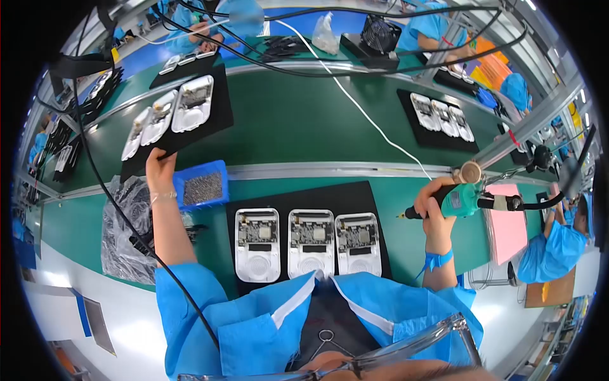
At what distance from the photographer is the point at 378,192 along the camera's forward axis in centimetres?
46.3

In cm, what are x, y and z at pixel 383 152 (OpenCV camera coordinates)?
(27.6, -18.7, 68.4)

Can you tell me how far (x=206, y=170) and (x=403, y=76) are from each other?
2.598ft

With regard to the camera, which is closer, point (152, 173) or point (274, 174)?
point (152, 173)

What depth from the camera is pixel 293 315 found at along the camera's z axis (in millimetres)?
209

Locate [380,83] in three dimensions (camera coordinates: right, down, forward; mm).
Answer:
(260, -438, 590)

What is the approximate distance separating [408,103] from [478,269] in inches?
58.50

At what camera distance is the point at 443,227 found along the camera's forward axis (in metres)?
0.243

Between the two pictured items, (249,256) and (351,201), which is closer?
(249,256)

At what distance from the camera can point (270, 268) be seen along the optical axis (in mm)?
384

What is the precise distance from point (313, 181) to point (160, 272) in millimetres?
380

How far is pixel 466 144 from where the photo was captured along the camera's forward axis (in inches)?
21.17

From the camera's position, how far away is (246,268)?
380mm

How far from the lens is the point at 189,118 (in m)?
0.332

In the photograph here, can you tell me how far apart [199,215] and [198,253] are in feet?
0.299

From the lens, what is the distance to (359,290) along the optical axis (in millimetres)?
278

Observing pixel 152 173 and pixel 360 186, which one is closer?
pixel 152 173

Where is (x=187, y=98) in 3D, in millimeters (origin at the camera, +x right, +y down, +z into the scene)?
(-289, -244, 345)

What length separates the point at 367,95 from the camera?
1.944 feet

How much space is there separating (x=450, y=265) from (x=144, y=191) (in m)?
0.720

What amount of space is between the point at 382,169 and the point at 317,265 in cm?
30.1
